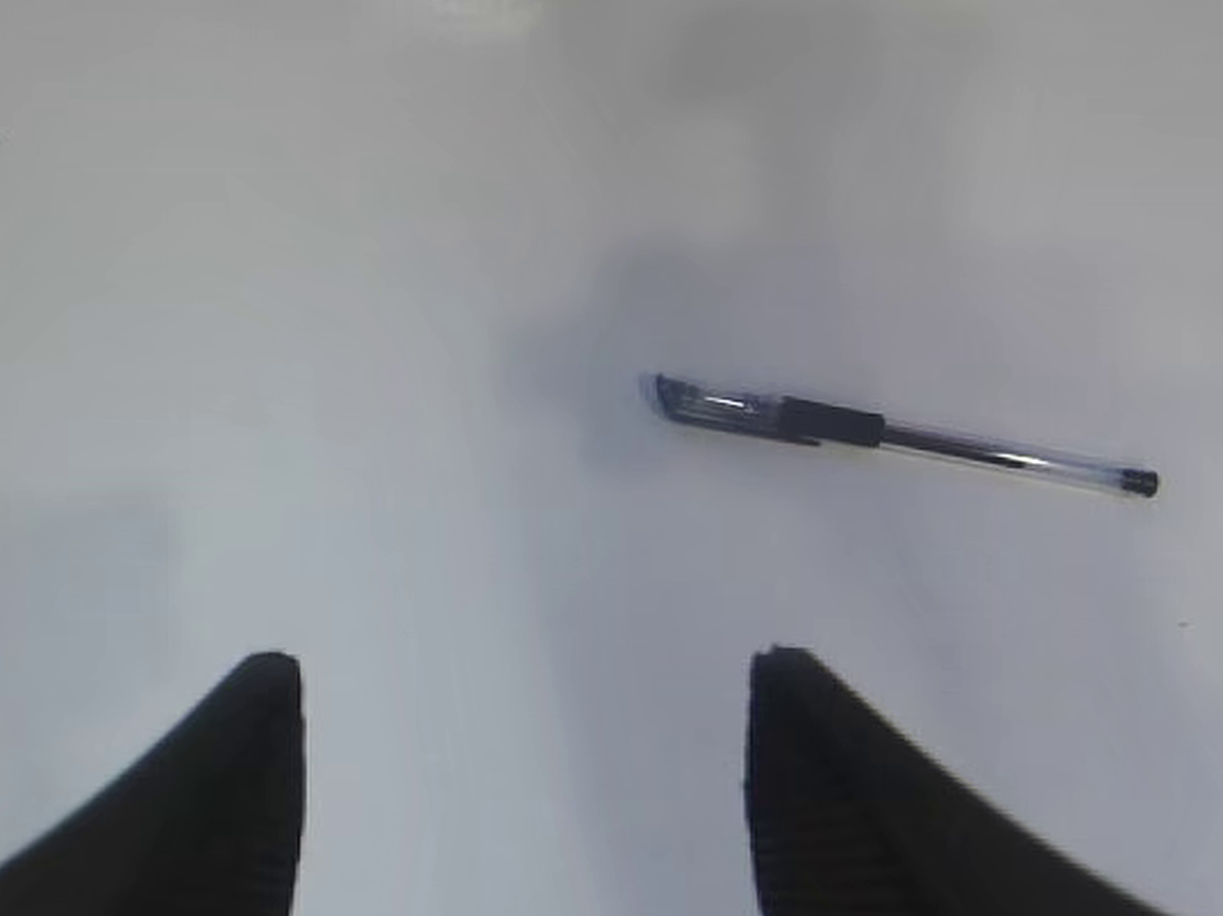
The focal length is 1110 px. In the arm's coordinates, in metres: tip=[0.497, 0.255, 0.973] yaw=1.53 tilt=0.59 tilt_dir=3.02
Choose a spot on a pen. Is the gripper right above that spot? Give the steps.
Pen: at (903, 430)
Spot straight below the gripper: (476, 703)
Gap right in the image ≈ 0.126 m
Gap up in the image ≈ 0.080 m
Image right, in the arm's axes = (cos(yaw), sin(yaw)) = (cos(1.53), sin(1.53)) = (0.041, 0.999)
Image up, in the arm's axes = (-sin(yaw), cos(yaw)) = (-0.999, 0.041)
Move = gap right × image right + gap up × image up = 0.126 × (0.041, 0.999) + 0.080 × (-0.999, 0.041) = (-0.075, 0.129) m
Target = tip + move = (0.497, 0.255) + (-0.075, 0.129) = (0.422, 0.384) m
Length of the move = √((-0.075)² + 0.129²) = 0.149 m
Lined up (within 0.02 m)? 0.149 ≥ 0.02, so no
